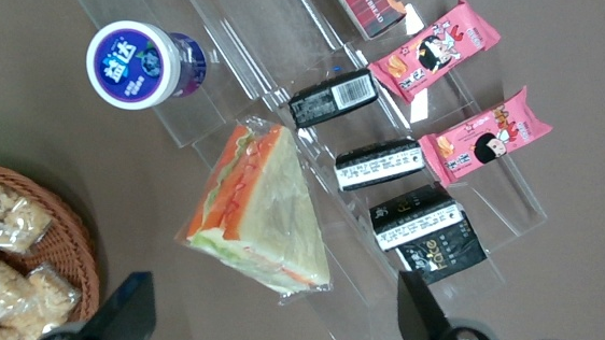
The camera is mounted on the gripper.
**Would turning the camera right swing it away from or toward the blue-capped bottle at (134, 67)?**
away from

**If the sandwich's image x-coordinate (increasing rightward) were mistakenly reported using the blue-capped bottle at (134, 67)'s, would the value be too small or too large?**
too small

**If the image is read out row by row starting from the top, is the sandwich reached after the blue-capped bottle at (134, 67)?**
yes

